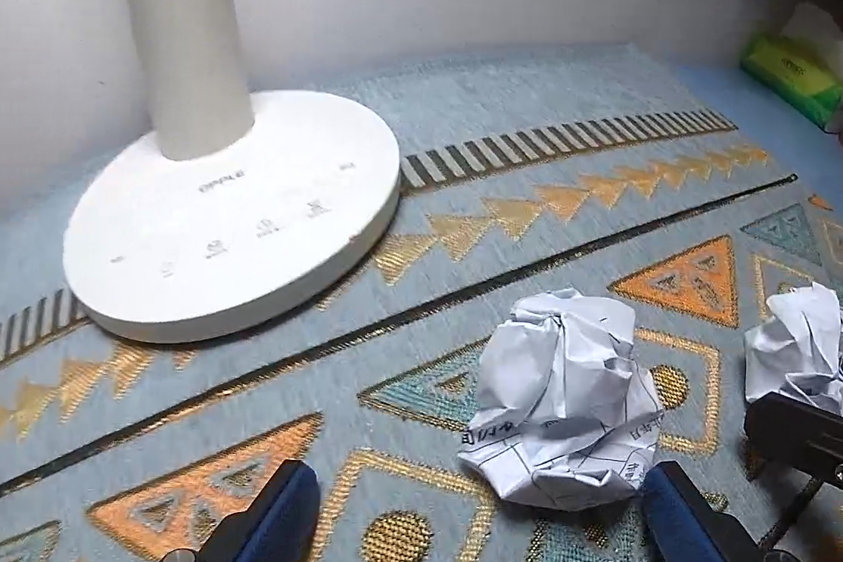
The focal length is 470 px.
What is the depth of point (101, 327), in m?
0.132
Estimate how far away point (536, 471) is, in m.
0.102
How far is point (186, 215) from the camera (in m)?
0.146
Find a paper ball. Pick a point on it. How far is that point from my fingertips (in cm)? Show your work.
Where the fingertips would meet: at (475, 459), depth ≈ 13.1 cm
Paper ball: at (562, 402), depth ≈ 10.0 cm
Ahead = object depth − fingertip depth = 10.0 − 13.1 = -3.1 cm
Right of the fingertips ≈ 1.9 cm
Down from the fingertips ≈ -2.1 cm
Straight-line distance = √(ahead² + right² + down²) = √((-3.1)² + 1.9² + (-2.1)²) = 4.2 cm
